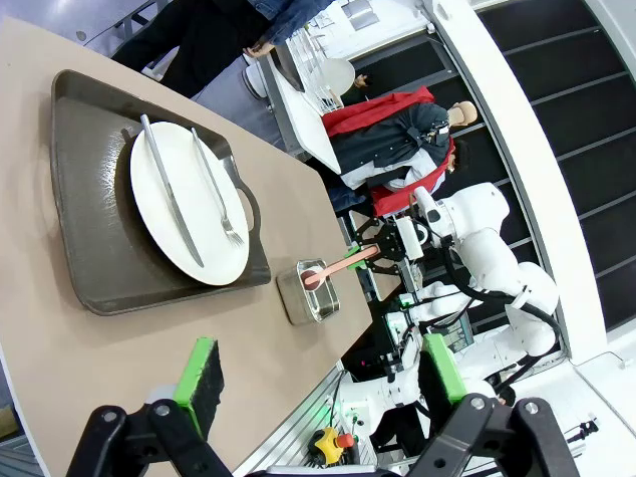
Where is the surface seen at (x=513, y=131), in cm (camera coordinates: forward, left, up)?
(412.7, -252.5, 139.7)

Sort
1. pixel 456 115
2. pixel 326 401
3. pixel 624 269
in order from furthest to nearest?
pixel 624 269, pixel 456 115, pixel 326 401

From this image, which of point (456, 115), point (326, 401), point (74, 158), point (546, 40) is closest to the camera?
point (74, 158)

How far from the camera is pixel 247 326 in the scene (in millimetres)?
552

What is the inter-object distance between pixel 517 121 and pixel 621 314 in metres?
2.932

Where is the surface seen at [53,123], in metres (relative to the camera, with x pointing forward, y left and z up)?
(0.291, 0.270, 0.119)

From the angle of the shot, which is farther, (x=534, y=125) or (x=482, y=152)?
(x=482, y=152)

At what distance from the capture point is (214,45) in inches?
42.40

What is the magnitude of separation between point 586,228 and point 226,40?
4605 mm

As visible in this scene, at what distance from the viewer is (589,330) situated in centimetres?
364.0

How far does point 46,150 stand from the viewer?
30.3 cm

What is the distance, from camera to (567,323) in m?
3.772

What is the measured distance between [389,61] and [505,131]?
2034 millimetres

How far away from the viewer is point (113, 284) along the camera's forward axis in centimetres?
33.9

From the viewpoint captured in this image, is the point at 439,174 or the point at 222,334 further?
the point at 439,174

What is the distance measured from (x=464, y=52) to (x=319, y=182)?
4388 millimetres

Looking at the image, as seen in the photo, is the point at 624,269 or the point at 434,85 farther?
the point at 434,85

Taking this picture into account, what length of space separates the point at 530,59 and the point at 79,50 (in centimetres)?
532.7

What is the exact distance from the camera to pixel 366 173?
217.8 cm

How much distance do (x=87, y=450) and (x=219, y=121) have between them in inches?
28.63

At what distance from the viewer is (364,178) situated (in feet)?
7.248

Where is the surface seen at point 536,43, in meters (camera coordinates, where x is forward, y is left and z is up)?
(3.940, -3.048, 2.731)

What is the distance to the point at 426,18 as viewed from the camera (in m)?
4.628
